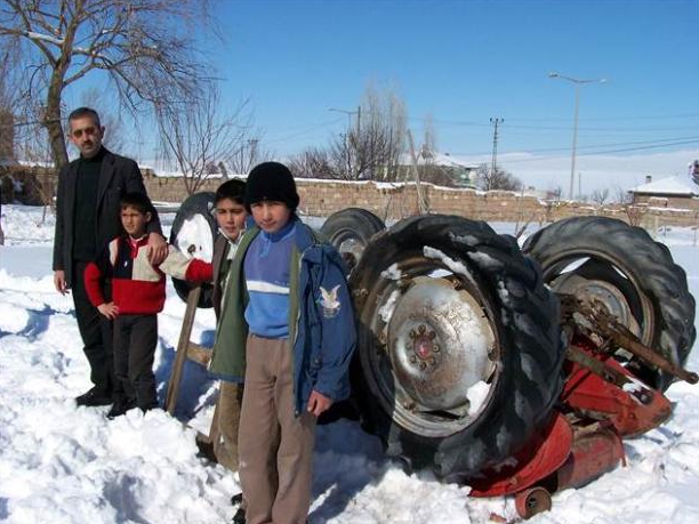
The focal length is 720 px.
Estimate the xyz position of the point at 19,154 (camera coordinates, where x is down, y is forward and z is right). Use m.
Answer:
(-3.41, 22.73, -10.47)

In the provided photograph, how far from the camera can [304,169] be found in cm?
3834

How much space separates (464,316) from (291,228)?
36.8 inches

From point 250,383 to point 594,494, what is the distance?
5.78 feet

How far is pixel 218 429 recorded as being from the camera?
3726 millimetres

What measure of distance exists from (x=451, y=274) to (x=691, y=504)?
5.12 ft

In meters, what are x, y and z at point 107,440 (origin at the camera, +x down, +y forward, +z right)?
(0.98, 3.92, -1.33)

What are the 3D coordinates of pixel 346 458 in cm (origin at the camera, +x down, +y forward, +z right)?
(106, 385, -2)

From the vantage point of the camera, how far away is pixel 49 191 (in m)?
21.4

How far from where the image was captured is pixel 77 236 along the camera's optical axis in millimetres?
4454

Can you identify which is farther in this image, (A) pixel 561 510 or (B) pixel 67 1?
(B) pixel 67 1

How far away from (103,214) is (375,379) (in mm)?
2012

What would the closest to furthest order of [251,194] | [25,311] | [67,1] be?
[251,194], [25,311], [67,1]

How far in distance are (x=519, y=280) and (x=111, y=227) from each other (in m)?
2.59

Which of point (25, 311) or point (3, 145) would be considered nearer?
point (25, 311)

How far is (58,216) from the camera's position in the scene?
454cm

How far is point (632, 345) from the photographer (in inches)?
140

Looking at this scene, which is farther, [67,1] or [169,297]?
[67,1]

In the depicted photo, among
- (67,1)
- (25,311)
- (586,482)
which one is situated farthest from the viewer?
(67,1)

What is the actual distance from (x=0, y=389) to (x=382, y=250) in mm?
2759

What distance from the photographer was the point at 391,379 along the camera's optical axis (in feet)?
11.9

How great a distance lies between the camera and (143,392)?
422 centimetres

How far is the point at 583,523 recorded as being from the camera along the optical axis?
10.6ft
